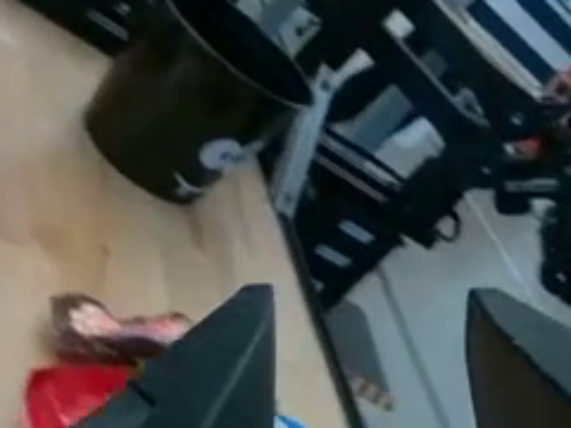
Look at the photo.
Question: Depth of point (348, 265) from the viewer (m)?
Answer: approximately 0.900 m

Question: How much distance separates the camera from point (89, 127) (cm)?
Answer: approximately 55.7 cm

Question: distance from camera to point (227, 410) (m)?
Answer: approximately 0.071 m

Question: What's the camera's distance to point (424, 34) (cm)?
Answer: approximately 86.5 cm

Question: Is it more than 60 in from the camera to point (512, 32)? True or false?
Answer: true

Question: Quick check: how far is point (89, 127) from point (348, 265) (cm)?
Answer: approximately 42.2 cm

